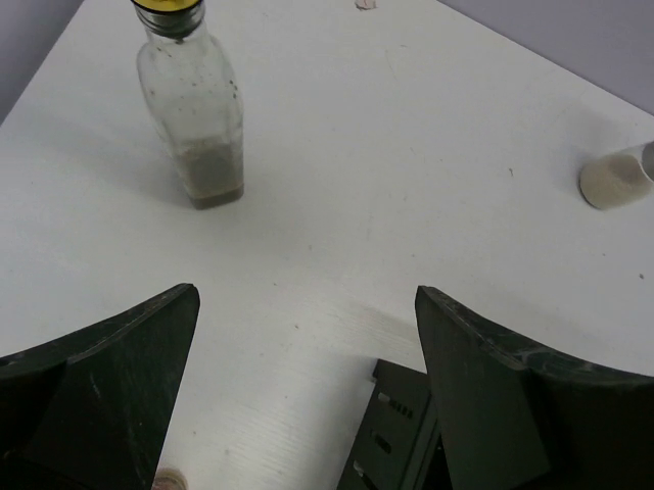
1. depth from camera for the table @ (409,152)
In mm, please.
That's 456 mm.
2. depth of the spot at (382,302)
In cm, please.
Estimated at 42.1 cm.
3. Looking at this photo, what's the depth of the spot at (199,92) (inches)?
Estimated at 8.4 in.
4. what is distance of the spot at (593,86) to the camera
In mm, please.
Close to 517 mm.
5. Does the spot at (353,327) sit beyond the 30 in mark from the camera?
no
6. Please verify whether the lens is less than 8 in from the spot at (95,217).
no
